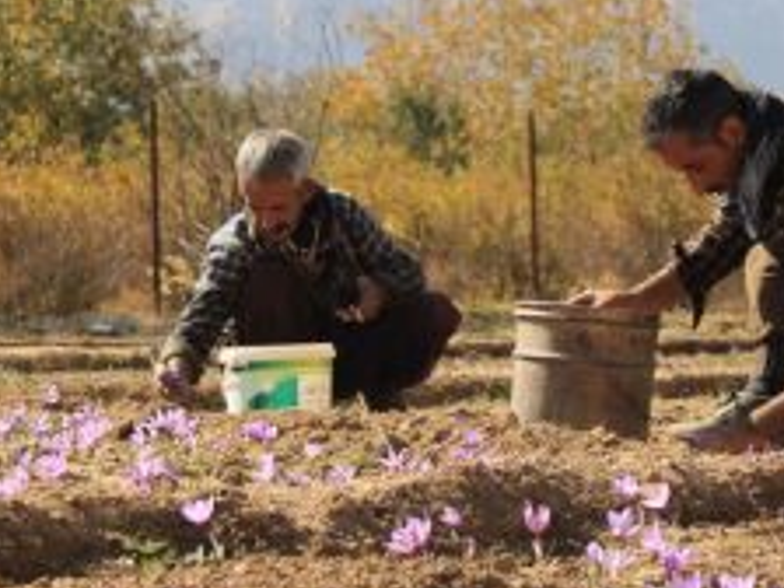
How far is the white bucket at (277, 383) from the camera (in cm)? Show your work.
Edges: (221, 381), (333, 377)
Actual size ~ 35.4 cm
Apparent size = sqrt((333 - 221)**2 + (381 - 377)**2) = 112 px
Focal length ~ 2220 px
Depth = focal length * actual size / apparent size = 2220 * 35.4 / 112 = 701.7 cm
